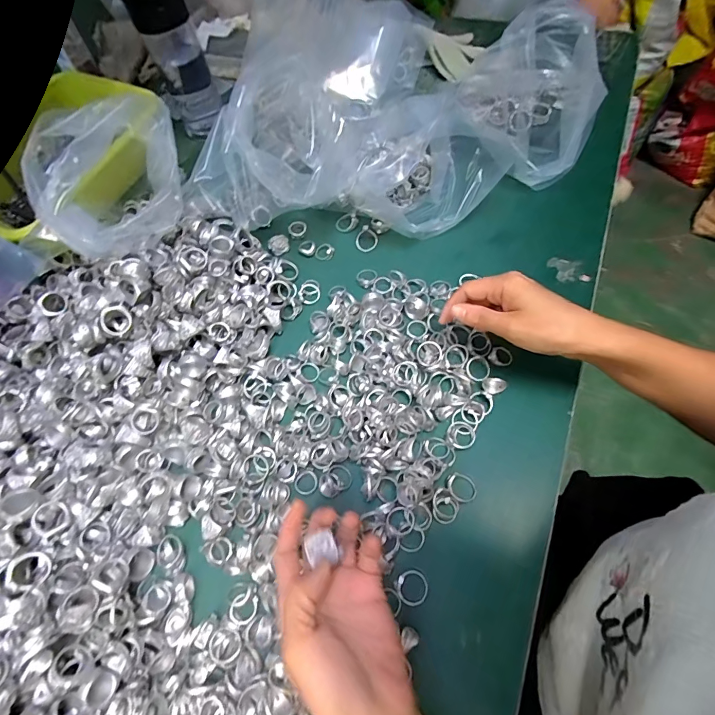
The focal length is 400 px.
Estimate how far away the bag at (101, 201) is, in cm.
41.5
